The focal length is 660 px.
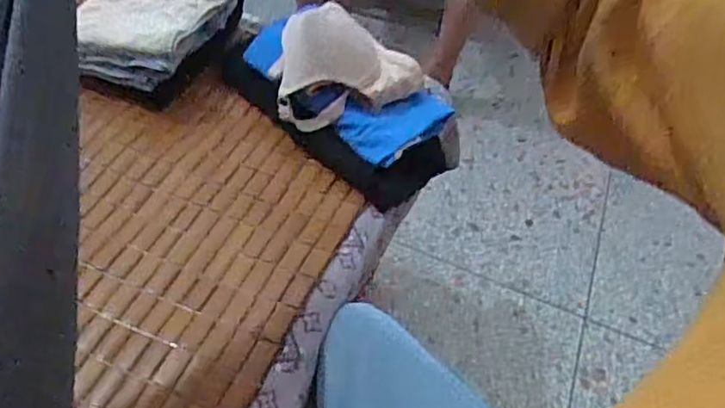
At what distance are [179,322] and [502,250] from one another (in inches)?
36.12

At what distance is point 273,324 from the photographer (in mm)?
610

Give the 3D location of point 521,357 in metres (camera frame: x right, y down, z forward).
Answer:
(0.278, 0.276, 1.212)

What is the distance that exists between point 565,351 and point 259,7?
4.052ft

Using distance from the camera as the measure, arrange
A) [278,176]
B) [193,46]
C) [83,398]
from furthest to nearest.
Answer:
1. [193,46]
2. [278,176]
3. [83,398]

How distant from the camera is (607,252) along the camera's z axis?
1.461 metres

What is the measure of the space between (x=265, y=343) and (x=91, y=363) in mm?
157

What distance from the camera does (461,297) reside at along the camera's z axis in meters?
1.281

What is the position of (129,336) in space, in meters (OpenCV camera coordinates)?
(-0.217, 0.123, 0.588)

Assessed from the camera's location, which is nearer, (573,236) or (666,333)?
(666,333)

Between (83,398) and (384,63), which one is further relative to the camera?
(384,63)

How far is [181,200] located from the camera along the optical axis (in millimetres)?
718

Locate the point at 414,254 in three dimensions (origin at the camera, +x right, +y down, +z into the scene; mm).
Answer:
(98, 101, 1333)

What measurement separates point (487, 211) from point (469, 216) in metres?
0.048

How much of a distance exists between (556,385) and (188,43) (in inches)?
32.82

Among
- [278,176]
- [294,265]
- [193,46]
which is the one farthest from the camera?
[193,46]

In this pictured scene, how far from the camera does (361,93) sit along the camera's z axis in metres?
0.774

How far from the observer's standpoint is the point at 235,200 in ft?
2.381

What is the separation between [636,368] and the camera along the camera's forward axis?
1.238m

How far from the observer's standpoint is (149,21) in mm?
822

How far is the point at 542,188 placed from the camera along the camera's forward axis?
61.32 inches

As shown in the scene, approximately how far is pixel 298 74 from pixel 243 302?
27.6 centimetres
